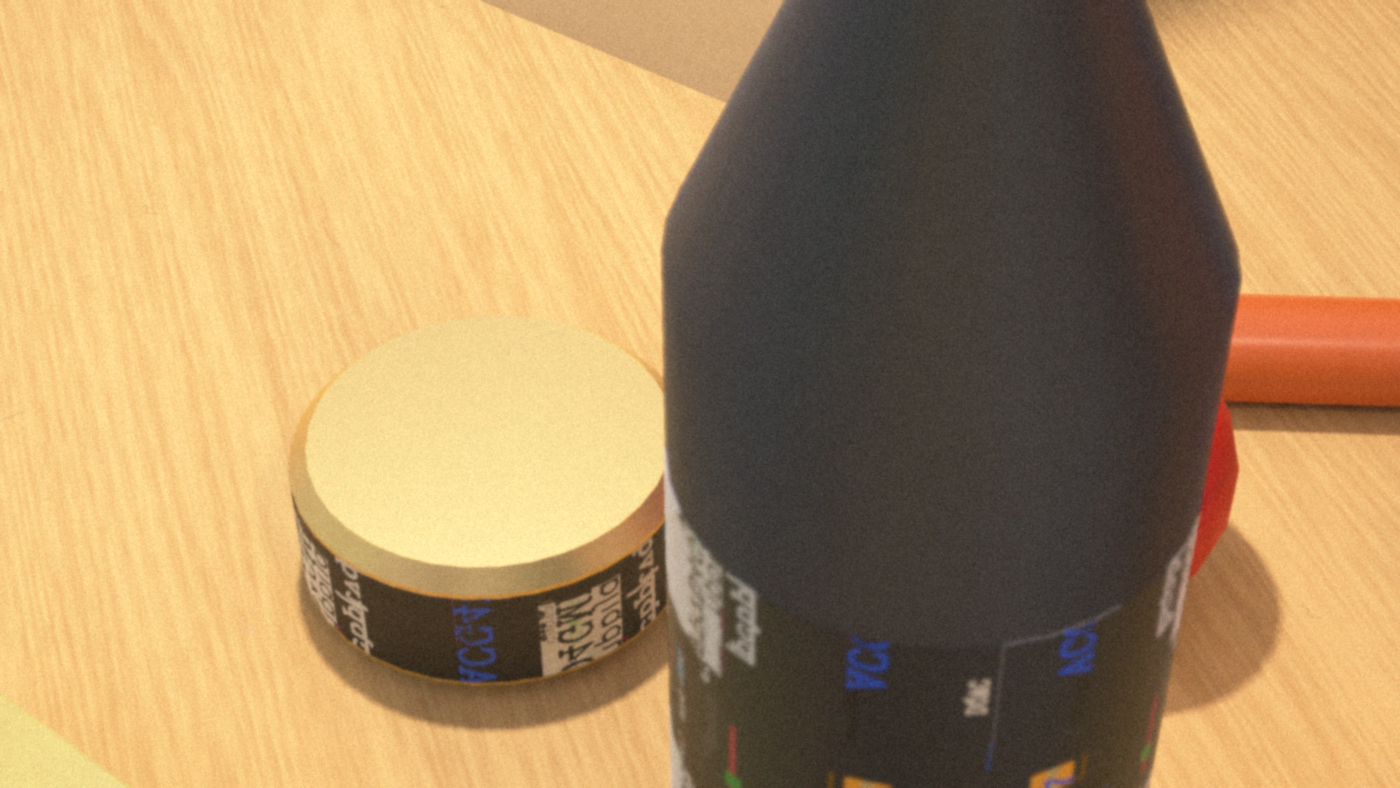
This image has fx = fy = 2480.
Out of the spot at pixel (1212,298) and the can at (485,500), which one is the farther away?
The can at (485,500)
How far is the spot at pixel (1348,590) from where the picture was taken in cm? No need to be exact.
Approximately 53 centimeters
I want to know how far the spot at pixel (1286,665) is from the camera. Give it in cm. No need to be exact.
Approximately 52 centimeters
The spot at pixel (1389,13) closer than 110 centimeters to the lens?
Yes
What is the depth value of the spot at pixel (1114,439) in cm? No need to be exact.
Approximately 30 centimeters
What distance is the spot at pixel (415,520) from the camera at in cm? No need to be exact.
Approximately 50 centimeters
